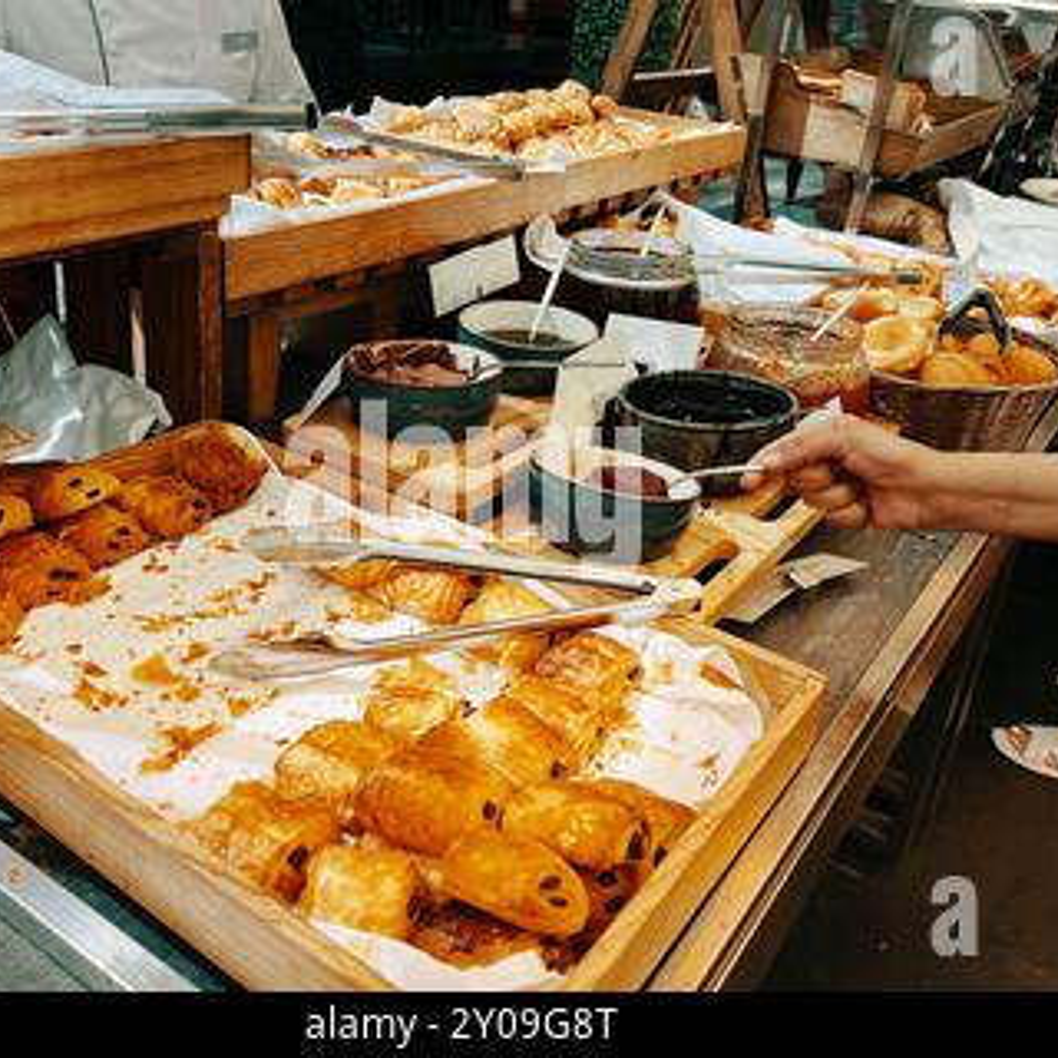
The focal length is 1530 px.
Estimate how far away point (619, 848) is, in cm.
79.3
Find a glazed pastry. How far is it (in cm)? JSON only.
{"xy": [431, 801], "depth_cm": 80.9}
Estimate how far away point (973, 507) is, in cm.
107.5
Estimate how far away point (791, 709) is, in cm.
90.6
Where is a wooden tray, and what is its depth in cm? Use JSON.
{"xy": [249, 914], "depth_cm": 74.2}
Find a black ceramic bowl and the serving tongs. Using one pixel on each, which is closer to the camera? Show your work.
Black ceramic bowl: pixel (702, 421), depth ≈ 117.4 cm
Serving tongs: pixel (441, 639), depth ≈ 93.5 cm
Compare the depths: 93.5 < 117.4
Answer: serving tongs
